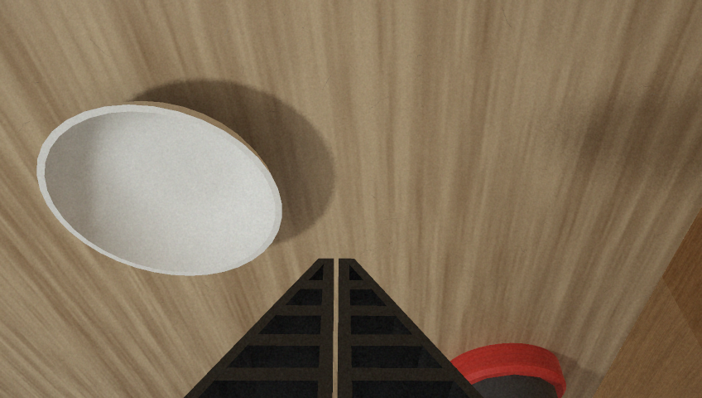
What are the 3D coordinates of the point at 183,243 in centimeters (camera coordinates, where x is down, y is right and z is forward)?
(2.3, -8.6, 26.3)

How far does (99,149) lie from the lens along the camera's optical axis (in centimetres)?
22.9

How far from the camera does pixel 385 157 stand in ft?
0.798

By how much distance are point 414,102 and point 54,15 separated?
14.6 centimetres

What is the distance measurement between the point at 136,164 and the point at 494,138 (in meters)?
0.168

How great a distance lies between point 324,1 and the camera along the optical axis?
0.190 metres

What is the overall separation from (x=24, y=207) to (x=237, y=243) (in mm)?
114

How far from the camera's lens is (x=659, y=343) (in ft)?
6.853

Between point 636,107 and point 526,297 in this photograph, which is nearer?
point 636,107

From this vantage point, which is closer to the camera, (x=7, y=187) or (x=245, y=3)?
(x=245, y=3)

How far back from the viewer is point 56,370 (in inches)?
15.22

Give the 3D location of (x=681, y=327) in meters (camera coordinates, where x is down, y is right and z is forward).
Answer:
(0.506, 1.301, 2.006)

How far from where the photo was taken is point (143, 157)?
23.7cm

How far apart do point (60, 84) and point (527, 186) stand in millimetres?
219

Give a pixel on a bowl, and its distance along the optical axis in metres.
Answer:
(160, 188), 0.251 metres

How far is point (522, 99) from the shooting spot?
22.1cm

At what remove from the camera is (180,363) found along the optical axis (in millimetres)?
381

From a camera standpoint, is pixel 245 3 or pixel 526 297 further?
pixel 526 297
